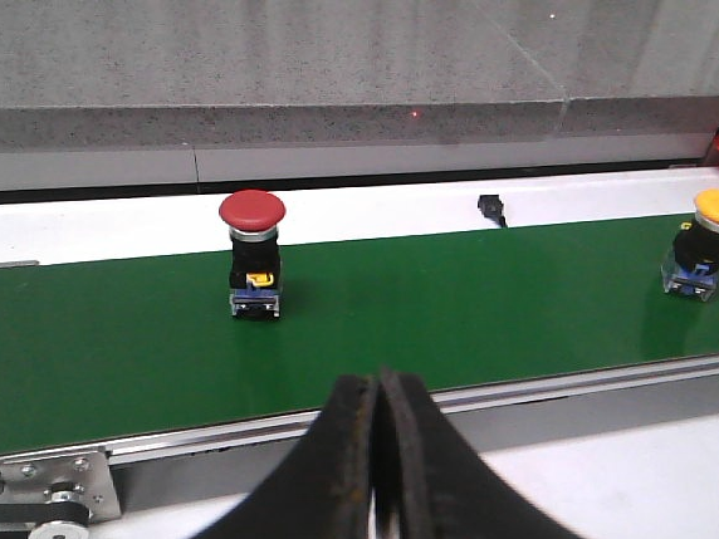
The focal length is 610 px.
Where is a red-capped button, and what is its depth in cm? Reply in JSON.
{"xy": [252, 210], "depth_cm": 34.8}
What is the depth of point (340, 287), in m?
0.423
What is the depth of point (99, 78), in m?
0.569
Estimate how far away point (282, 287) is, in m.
0.418
